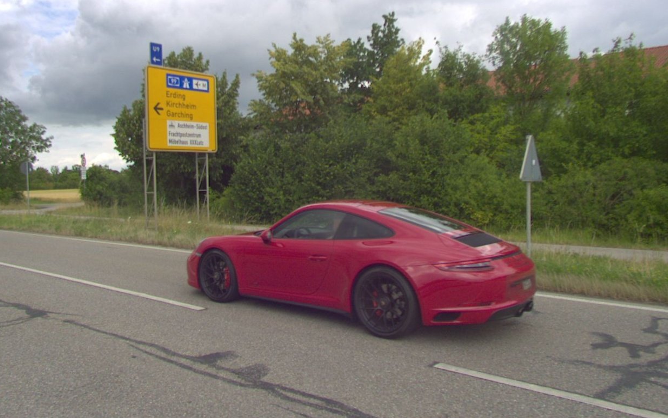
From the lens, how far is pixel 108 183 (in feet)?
110

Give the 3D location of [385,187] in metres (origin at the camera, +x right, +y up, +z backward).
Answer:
(1.68, 0.73, -18.62)

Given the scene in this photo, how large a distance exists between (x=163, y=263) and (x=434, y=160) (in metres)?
10.1

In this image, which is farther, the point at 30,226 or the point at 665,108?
the point at 30,226

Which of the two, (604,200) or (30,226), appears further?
(30,226)

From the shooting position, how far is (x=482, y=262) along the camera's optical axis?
15.4 ft

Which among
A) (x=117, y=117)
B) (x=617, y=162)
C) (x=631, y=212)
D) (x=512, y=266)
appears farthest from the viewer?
(x=117, y=117)

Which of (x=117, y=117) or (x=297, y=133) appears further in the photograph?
(x=117, y=117)

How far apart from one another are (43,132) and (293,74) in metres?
30.9

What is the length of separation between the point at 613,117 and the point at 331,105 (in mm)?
9978

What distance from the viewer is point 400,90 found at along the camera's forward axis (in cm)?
2313

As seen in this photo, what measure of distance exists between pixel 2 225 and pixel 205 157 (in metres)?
9.58

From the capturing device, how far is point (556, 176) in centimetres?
1743

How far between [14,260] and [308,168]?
11493 millimetres

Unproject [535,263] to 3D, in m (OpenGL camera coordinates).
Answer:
(1.61, -0.42, -4.61)

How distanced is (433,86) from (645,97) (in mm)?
6998

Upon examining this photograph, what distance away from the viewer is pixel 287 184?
2086 centimetres

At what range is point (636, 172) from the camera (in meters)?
14.9

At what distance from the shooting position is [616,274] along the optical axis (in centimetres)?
465

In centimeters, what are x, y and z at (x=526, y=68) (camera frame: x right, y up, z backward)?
(744, 533, -2182)

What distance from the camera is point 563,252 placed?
15.5 ft

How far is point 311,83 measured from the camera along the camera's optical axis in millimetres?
22946

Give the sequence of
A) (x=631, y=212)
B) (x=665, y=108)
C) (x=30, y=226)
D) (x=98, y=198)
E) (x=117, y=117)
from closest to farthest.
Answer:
(x=631, y=212) → (x=665, y=108) → (x=30, y=226) → (x=117, y=117) → (x=98, y=198)
